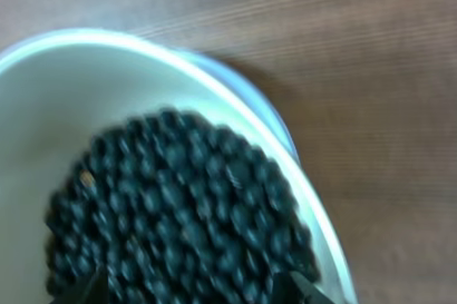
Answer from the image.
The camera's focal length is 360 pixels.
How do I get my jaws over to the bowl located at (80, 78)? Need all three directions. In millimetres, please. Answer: left by 50 mm / up by 36 mm / forward by 84 mm
